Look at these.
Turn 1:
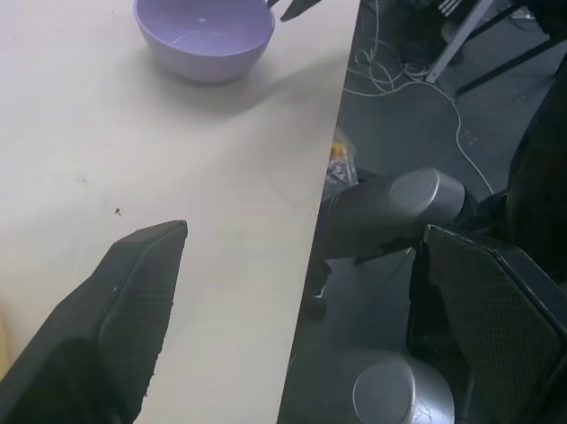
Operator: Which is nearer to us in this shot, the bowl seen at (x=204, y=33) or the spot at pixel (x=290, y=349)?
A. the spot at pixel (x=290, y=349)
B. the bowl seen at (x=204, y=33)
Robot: A.
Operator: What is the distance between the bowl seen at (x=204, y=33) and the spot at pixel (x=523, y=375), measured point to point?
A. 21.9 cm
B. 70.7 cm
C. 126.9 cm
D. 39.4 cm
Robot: D.
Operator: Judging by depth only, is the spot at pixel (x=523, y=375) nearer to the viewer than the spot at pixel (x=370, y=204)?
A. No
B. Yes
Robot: B.
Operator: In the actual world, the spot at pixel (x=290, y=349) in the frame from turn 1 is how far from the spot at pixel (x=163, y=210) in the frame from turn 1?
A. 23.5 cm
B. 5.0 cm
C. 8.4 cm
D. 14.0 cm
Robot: D.
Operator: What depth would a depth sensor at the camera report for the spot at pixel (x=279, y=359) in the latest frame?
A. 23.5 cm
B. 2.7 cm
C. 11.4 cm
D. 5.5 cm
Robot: A.
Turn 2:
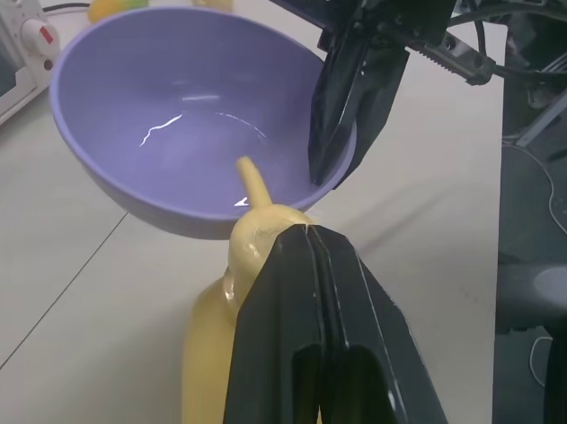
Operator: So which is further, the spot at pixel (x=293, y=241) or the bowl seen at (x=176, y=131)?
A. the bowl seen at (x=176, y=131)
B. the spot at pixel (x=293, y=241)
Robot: A.
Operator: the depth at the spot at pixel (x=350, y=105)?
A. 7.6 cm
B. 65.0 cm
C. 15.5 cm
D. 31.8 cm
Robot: C.
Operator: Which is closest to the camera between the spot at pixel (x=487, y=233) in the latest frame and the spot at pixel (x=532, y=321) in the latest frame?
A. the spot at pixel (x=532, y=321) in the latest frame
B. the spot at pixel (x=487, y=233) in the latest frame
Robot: B.
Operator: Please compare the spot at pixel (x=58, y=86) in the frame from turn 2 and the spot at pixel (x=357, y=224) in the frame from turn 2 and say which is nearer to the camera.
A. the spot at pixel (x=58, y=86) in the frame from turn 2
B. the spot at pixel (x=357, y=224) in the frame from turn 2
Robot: A.
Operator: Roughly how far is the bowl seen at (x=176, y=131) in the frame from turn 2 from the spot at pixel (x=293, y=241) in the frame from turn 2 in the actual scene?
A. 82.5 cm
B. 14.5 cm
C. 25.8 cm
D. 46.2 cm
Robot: B.
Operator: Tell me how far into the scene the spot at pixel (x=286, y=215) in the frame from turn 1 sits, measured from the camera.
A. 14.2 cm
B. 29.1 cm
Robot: B.
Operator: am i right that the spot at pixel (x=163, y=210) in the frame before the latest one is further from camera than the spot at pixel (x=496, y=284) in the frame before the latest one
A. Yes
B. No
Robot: A.
